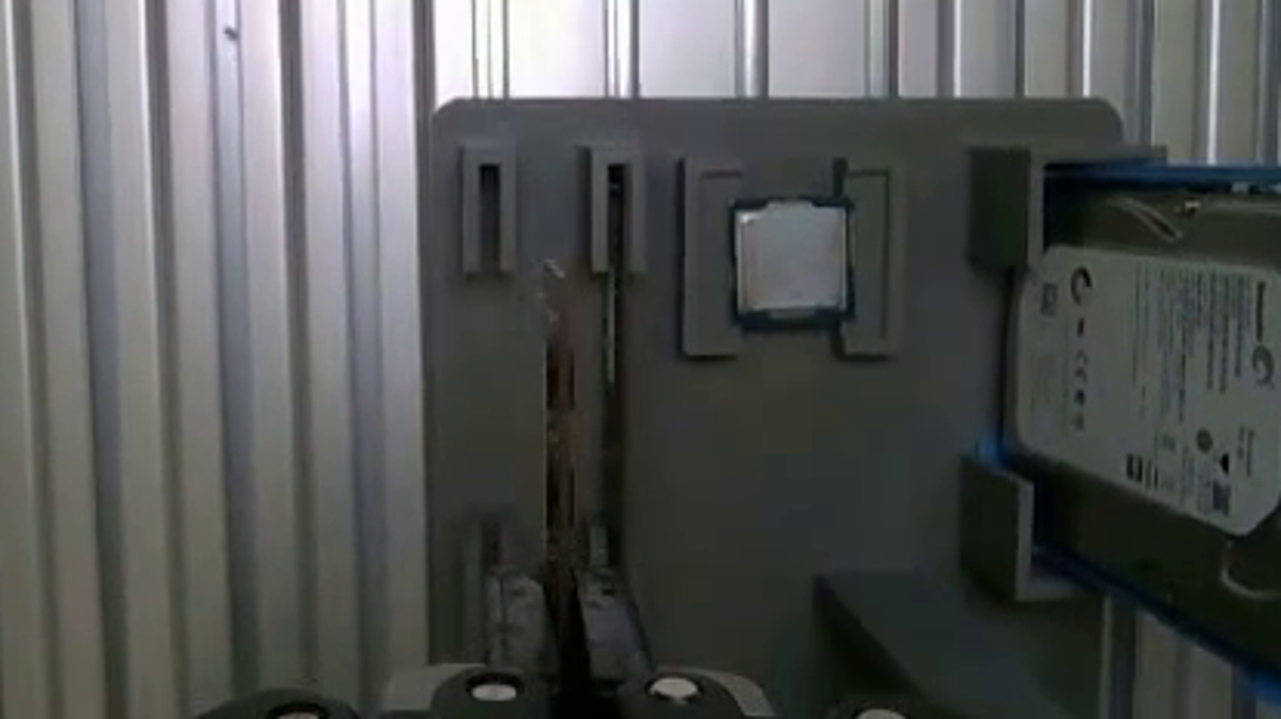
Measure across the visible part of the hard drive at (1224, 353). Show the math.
Real span ≈ 10.5 cm
Endpoints: (1222, 178), (1229, 653)
Span in the image = √((1229 − 1222)² + (653 − 178)²) = 475 px
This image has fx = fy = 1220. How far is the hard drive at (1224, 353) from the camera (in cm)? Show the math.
Distance from the camera = focal length × real span / span in the image = 1220 × 10.5 / 475 = 27.0 cm
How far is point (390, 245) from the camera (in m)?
0.367
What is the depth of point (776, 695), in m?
0.371
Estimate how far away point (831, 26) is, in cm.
36.4
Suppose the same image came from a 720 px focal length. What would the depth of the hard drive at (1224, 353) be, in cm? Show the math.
Distance from the camera = focal length × real span / span in the image = 720 × 10.5 / 475 = 15.9 cm
